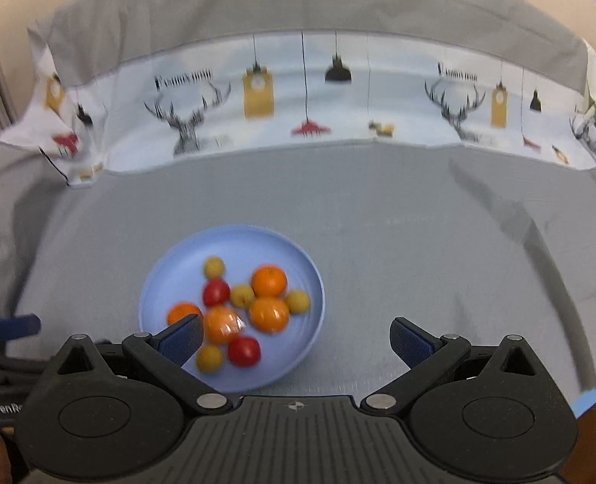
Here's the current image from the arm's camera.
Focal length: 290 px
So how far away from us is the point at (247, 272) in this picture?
32.4 centimetres.

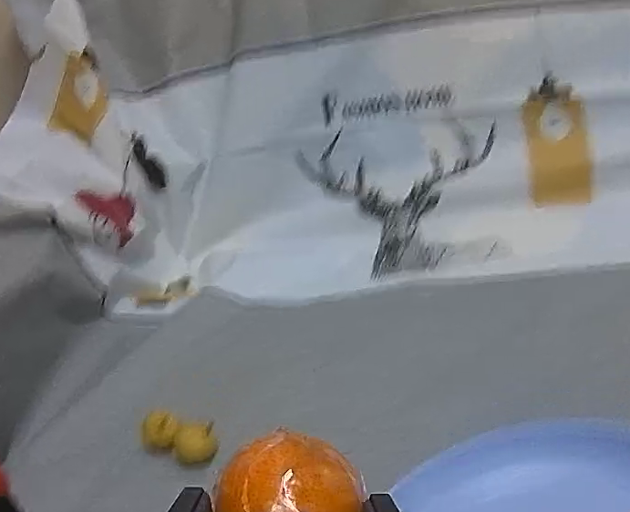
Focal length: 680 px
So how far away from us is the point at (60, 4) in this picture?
54.7 centimetres.

